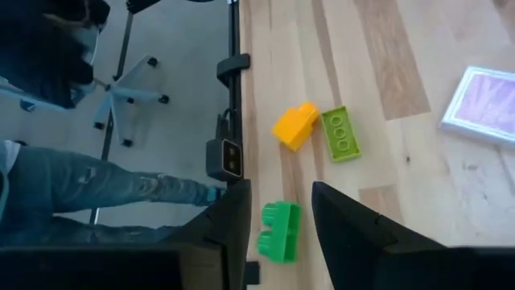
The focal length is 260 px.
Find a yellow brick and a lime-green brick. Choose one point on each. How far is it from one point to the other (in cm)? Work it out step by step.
Yellow brick: pixel (295, 126), depth ~ 31.5 cm
Lime-green brick: pixel (342, 134), depth ~ 30.8 cm
Offset across the image ~ 5.5 cm
Depth offset = 31.5 - 30.8 = 0.7 cm
Distance = sqrt(offset across the image**2 + depth offset**2) = sqrt(5.5**2 + 0.7**2) = 5.5 cm
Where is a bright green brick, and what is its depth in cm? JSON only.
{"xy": [279, 230], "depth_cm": 28.1}
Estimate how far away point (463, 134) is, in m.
0.264
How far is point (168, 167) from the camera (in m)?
1.554
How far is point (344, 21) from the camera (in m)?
0.367
